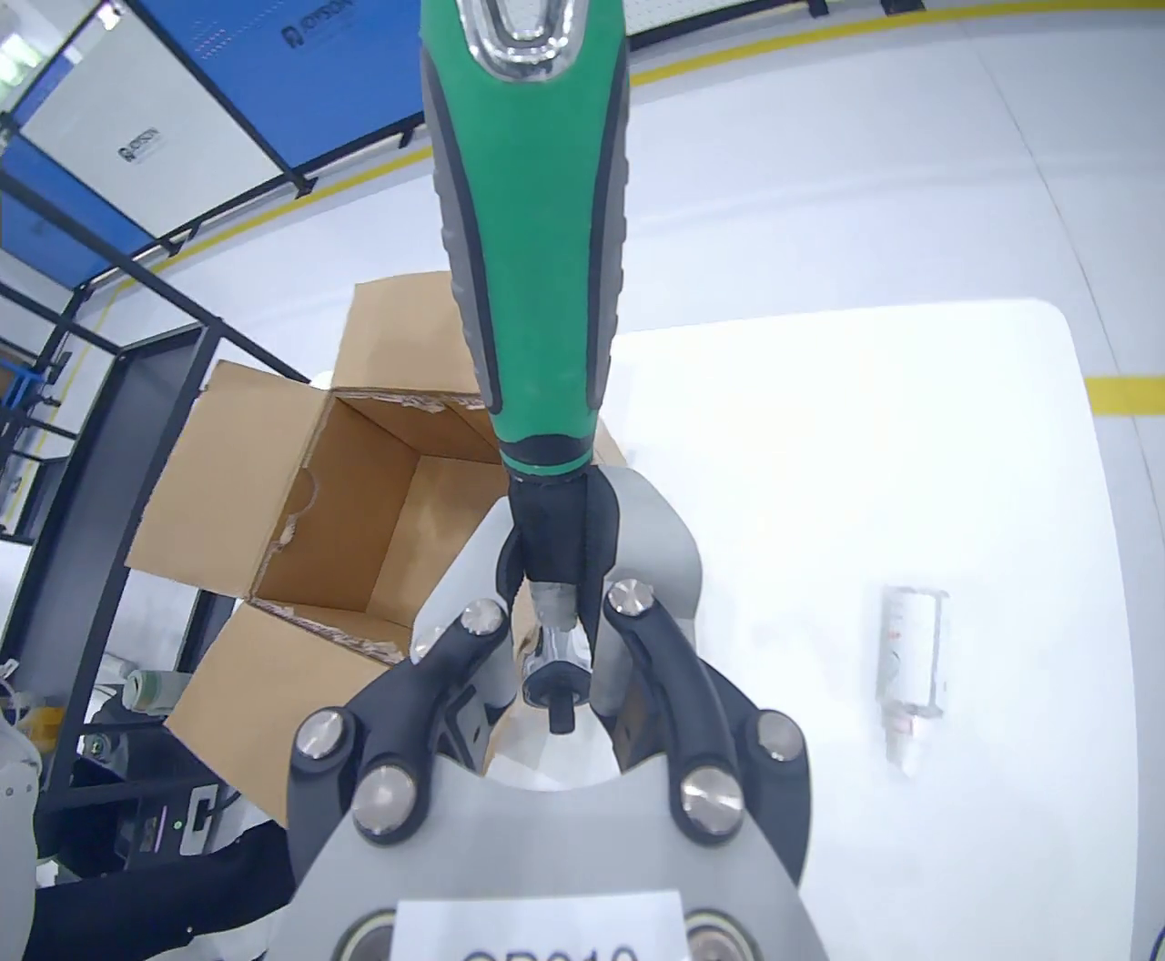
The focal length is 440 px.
[request] What's the small white bottle's width? No need to be exact.
[reply] about 0.05 meters
[request] Between the green handle and the box, what's closest to the camera?
[reply] the green handle
[request] Can you estimate how long the small white bottle is? No need to be exact.
[reply] about 0.14 meters
